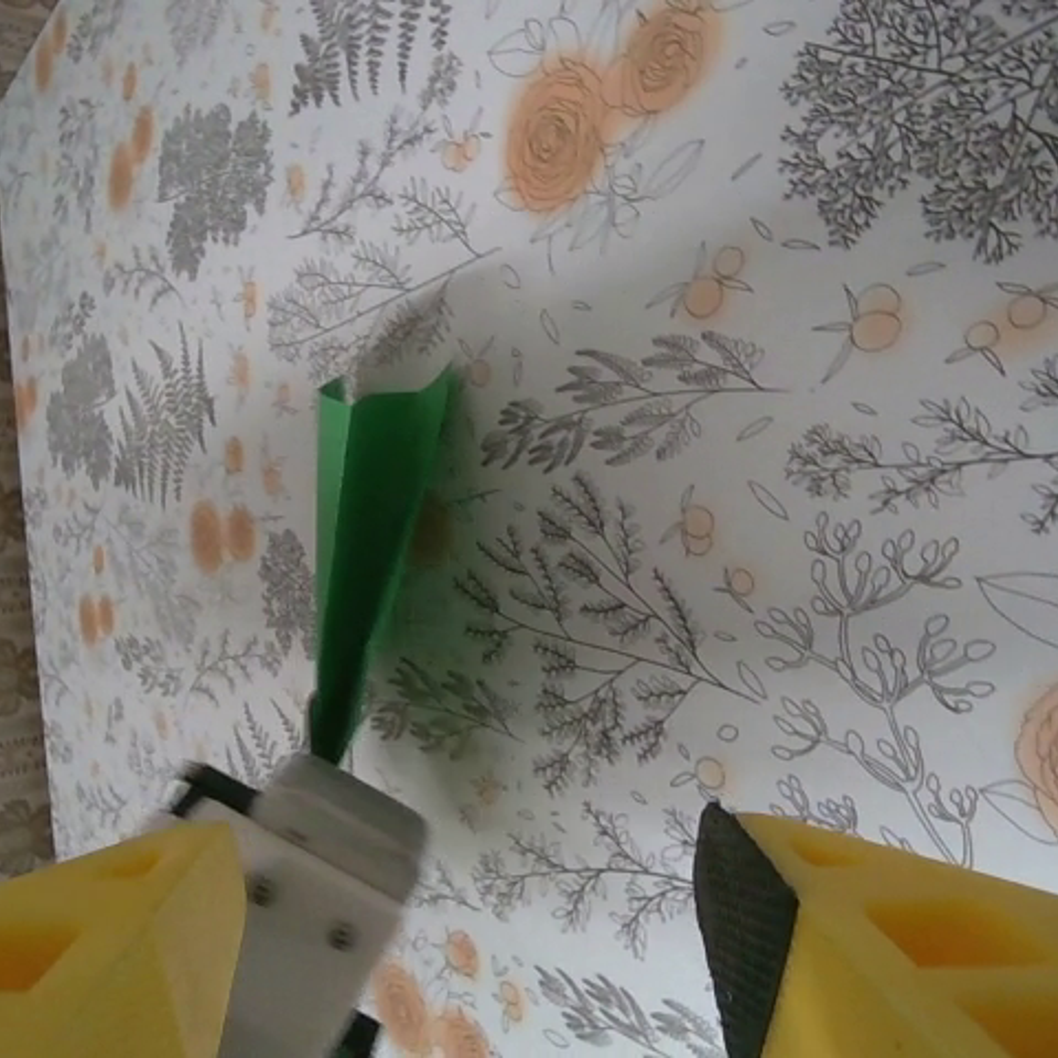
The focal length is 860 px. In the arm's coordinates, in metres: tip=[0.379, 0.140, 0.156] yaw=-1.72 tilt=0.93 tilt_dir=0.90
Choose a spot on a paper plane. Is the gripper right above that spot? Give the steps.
Paper plane: at (373, 519)
Going straight down, the gripper lands at: (966, 671)
Error right in the image ~ -0.197 m
Error up in the image ~ 0.034 m
Image right, in the arm's axes = (cos(yaw), sin(yaw)) = (cos(-1.72), sin(-1.72)) = (-0.149, -0.989)
Image up, in the arm's axes = (-sin(yaw), cos(yaw)) = (0.989, -0.149)
Move = error right * image right + error up * image up = -0.197 * (-0.149, -0.989) + 0.034 * (0.989, -0.149) = (0.063, 0.190) m
Target = tip + move = (0.379, 0.140) + (0.063, 0.190) = (0.442, 0.330) m
Distance to move = sqrt(0.063**2 + 0.190**2) = 0.200 m
Lined up (within 0.02 m)? 0.200 >= 0.02, so no
